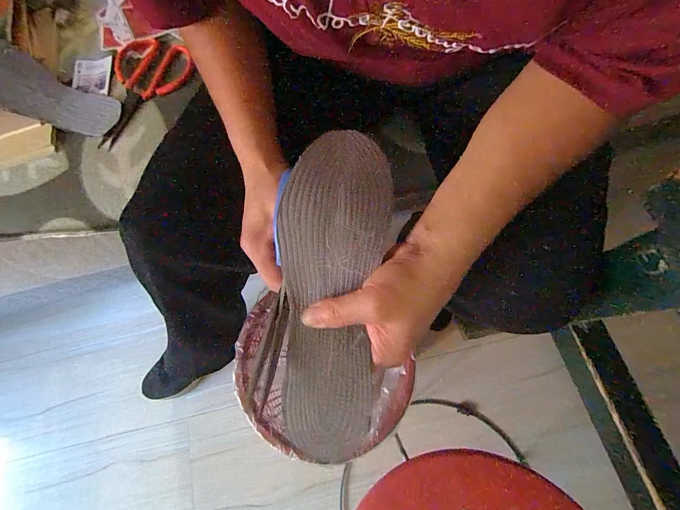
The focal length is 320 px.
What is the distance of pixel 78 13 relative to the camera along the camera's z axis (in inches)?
18.96

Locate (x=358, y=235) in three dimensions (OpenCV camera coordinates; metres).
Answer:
(0.014, -0.014, 0.228)

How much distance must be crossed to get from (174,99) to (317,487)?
707mm

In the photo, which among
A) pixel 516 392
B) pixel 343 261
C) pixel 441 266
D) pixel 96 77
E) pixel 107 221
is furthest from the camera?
pixel 516 392

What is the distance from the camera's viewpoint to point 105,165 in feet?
1.308

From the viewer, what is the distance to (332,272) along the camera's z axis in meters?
0.228

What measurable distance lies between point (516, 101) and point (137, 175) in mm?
419

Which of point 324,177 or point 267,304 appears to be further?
point 267,304

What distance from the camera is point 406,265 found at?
208 millimetres

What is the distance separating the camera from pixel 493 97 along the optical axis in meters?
0.257

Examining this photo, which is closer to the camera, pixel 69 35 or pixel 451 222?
pixel 451 222

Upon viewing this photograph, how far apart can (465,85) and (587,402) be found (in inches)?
12.34

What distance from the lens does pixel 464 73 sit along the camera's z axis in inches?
10.70

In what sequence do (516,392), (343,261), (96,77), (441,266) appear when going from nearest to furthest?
1. (441,266)
2. (343,261)
3. (96,77)
4. (516,392)

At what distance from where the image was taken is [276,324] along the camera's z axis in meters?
0.486

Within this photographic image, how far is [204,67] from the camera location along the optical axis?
299 millimetres

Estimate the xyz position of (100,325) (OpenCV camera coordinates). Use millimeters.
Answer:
(-585, 173, 774)

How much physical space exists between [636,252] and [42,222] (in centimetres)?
59.8

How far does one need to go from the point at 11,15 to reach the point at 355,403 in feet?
2.375

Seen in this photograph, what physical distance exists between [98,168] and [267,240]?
297 mm

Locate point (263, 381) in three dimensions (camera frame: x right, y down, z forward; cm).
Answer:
(-11.2, 18.5, 46.2)

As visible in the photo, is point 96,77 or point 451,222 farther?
point 96,77

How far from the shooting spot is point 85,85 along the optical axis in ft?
1.437
